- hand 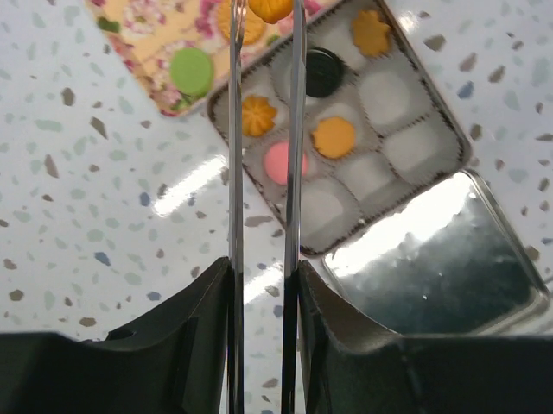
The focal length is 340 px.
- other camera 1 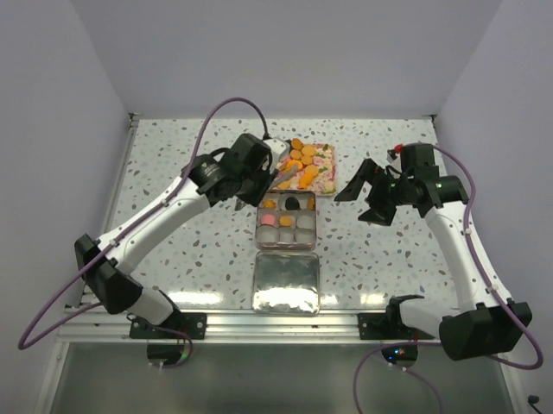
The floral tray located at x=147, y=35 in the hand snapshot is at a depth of 0.340 metres.
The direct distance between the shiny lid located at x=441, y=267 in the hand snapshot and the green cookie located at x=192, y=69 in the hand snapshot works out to 0.334 metres.
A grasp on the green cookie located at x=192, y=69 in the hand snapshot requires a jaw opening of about 0.045 metres.
